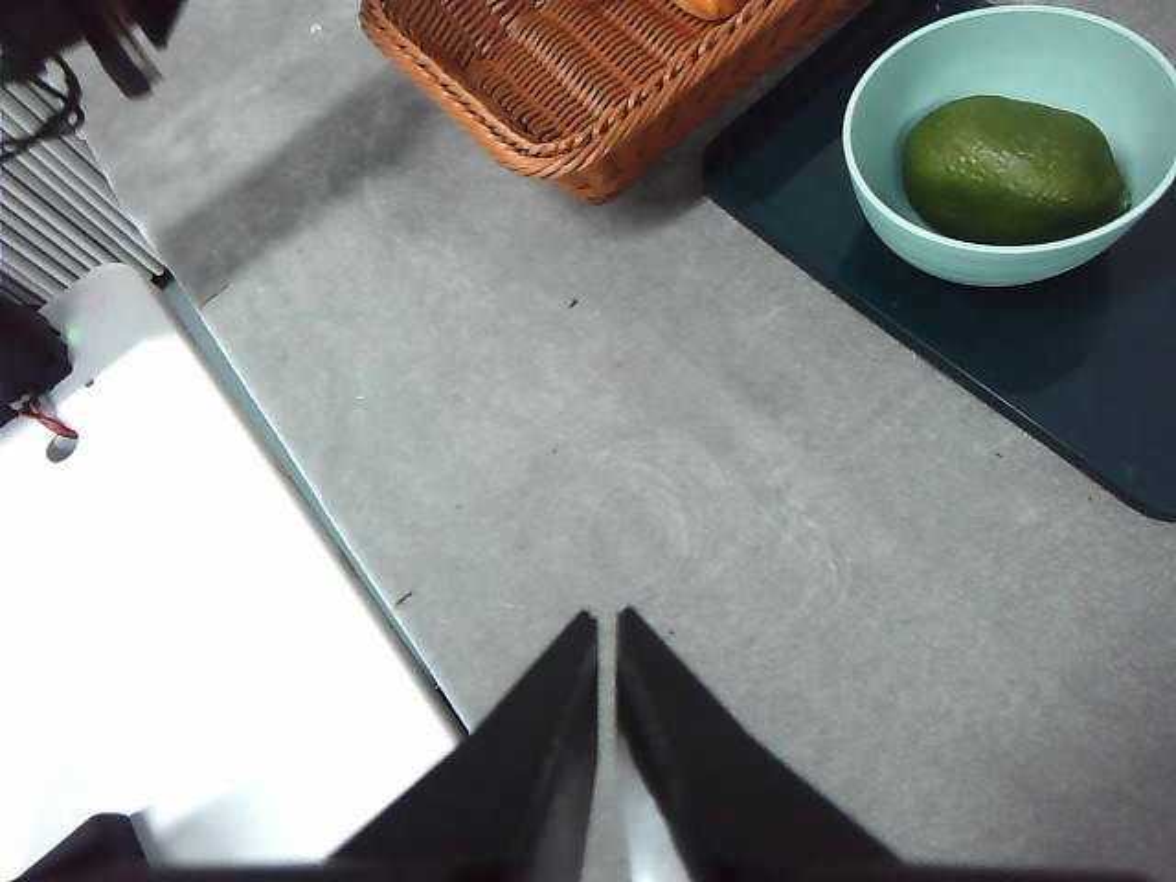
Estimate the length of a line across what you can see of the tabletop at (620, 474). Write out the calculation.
Physical size ≈ 23.9 cm
Edge pixels: (450, 691), (788, 263)
Size in pixels = √((788 − 450)² + (691 − 263)²) = 545 px
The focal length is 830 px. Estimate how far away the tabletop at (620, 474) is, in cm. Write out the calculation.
Distance = focal length × physical size ÷ size in pixels = 830 × 23.9 ÷ 545 = 36.4 cm
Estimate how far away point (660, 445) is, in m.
0.36
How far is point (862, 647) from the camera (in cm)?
30.6
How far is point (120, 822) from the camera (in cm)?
34.1
